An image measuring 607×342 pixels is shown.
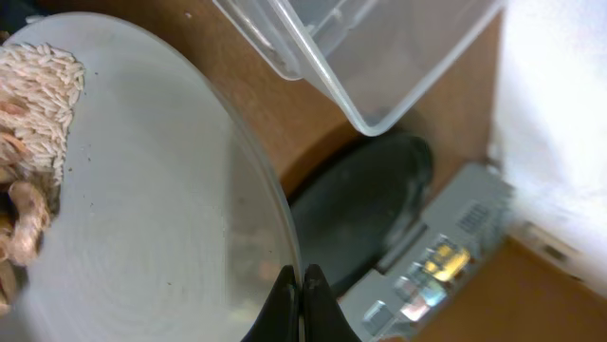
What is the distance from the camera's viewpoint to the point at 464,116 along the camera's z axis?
518 millimetres

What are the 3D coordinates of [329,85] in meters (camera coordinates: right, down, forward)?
(0.011, -0.039, 0.140)

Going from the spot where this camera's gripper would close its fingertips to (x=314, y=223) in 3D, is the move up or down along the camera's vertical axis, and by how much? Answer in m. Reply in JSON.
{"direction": "down", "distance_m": 0.034}

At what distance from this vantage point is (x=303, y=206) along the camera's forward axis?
1.222 feet

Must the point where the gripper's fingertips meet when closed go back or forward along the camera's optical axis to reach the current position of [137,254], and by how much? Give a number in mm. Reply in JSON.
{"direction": "forward", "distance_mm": 44}

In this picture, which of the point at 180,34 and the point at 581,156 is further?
the point at 581,156

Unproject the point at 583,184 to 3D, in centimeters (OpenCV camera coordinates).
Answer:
(51.6, 2.3, 56.4)

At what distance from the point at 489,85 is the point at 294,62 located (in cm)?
41.7

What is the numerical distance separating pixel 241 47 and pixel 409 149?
31.2 cm

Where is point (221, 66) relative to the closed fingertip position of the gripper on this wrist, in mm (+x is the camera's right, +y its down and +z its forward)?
(-58, -108, 122)

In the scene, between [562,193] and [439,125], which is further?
[562,193]

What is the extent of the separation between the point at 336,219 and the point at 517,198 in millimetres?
616

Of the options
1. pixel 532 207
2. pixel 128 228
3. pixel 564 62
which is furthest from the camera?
pixel 532 207

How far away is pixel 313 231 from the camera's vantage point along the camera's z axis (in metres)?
0.420

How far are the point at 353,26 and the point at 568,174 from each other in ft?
1.849

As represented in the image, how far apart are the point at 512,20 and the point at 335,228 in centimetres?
37.4

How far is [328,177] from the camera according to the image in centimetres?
36.6

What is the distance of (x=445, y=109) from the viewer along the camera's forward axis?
0.463 m

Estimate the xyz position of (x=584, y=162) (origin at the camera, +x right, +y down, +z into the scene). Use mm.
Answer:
(476, -16, 519)

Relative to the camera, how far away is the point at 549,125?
1.684ft

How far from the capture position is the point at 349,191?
41.8cm

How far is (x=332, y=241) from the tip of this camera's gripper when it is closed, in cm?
38.7

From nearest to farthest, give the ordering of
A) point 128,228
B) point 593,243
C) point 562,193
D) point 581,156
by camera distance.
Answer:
1. point 128,228
2. point 581,156
3. point 562,193
4. point 593,243

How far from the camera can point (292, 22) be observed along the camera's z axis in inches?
4.35

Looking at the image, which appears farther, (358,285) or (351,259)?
(358,285)

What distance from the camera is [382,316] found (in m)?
0.626

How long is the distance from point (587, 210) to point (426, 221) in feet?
1.028
